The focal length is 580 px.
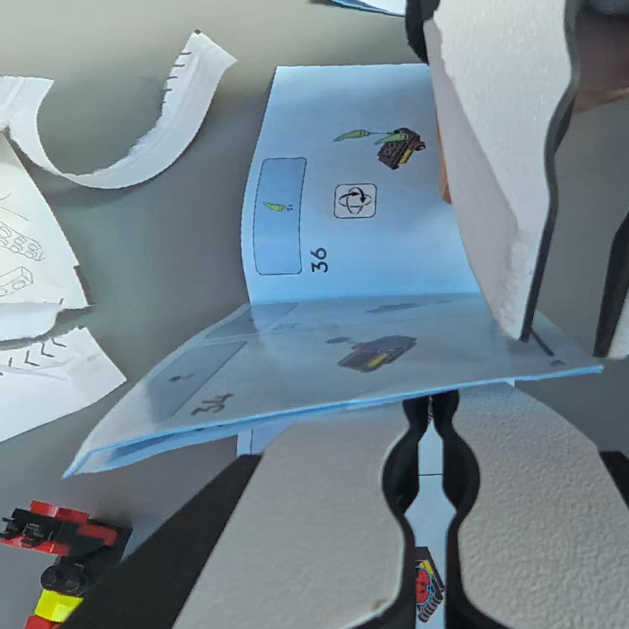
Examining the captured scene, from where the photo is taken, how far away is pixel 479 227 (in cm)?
10.1

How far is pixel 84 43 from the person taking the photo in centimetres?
33.5

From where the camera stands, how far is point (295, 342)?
158mm

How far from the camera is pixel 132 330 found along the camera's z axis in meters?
0.251

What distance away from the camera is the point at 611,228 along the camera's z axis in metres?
0.227

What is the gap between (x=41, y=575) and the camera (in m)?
0.197

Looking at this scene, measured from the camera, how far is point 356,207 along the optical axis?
0.800 ft
